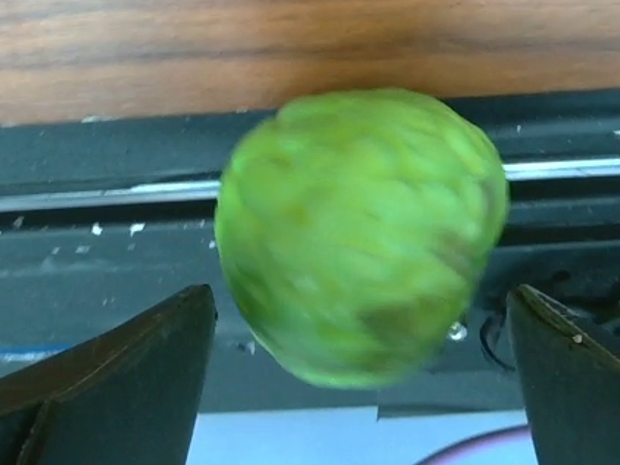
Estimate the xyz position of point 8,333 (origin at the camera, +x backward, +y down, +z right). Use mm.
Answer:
(-232, 39, -115)

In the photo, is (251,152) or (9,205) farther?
(9,205)

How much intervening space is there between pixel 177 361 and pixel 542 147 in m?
0.120

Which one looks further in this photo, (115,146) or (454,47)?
(115,146)

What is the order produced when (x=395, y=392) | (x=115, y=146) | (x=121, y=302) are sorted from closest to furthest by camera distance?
(x=115, y=146) < (x=121, y=302) < (x=395, y=392)

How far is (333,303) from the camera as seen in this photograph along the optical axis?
130mm

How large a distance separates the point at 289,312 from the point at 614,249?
11.6cm

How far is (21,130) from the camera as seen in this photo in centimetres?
17.1

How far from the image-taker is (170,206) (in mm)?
190

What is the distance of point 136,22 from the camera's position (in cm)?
14.7

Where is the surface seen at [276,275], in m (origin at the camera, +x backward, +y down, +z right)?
(-0.133, 0.010, -0.008)

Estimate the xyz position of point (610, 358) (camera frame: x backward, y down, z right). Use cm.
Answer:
(-9.0, 2.1, 4.9)

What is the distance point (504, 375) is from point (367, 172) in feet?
0.477

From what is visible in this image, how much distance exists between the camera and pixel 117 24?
14.7 centimetres

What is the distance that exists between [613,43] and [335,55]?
73 millimetres

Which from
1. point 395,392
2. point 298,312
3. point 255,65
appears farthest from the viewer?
point 395,392

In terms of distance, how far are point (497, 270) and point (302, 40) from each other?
0.322 feet

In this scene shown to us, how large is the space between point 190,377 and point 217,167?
0.226 feet

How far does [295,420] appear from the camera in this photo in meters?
0.272

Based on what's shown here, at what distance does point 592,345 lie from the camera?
0.316 feet

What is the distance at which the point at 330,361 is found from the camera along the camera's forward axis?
13.8 cm

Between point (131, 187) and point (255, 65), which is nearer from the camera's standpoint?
point (255, 65)

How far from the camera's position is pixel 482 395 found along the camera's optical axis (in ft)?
0.812
